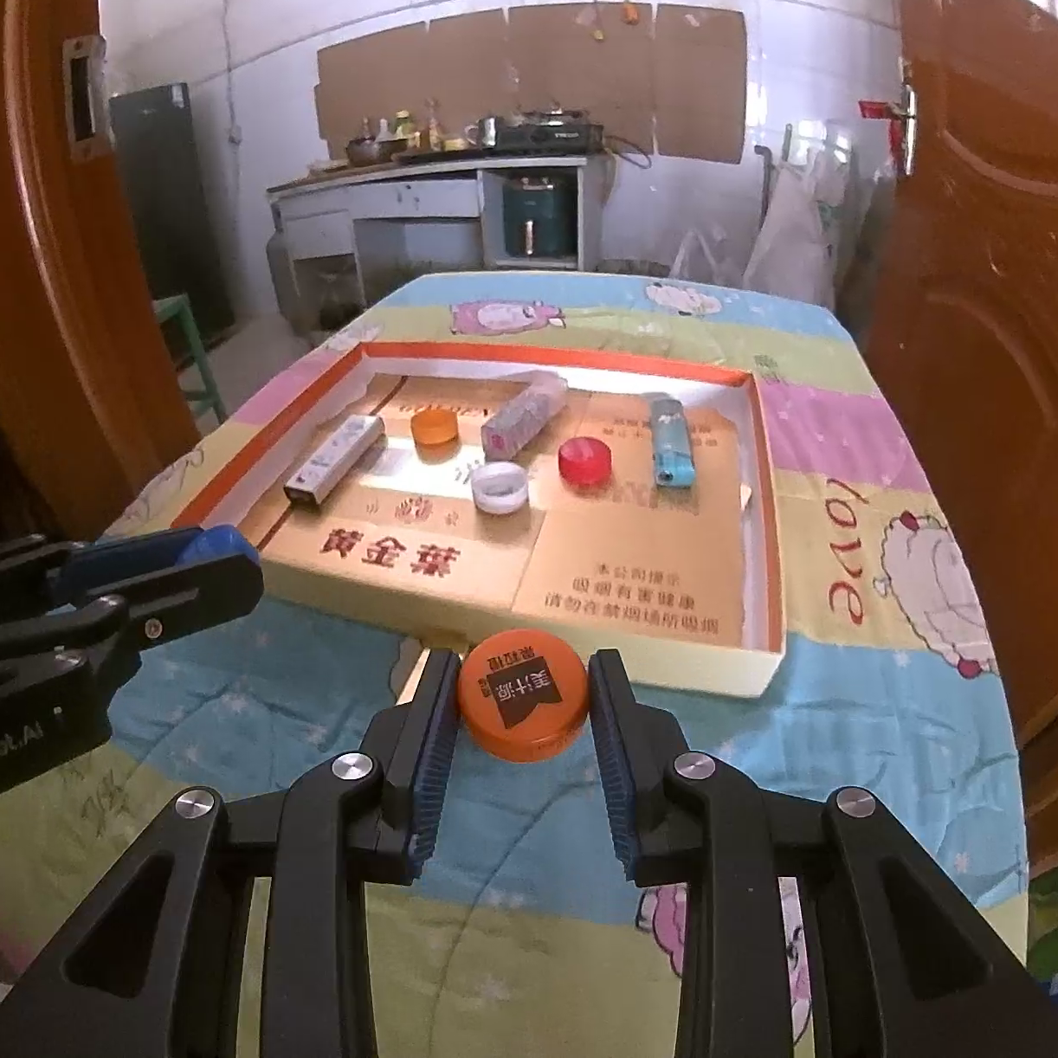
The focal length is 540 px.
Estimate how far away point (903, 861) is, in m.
0.049
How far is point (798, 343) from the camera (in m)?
0.452
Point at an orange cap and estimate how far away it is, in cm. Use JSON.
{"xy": [524, 695], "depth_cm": 11.2}
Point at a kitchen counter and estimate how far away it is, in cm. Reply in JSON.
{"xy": [435, 167], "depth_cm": 138.8}
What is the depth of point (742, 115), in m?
1.406
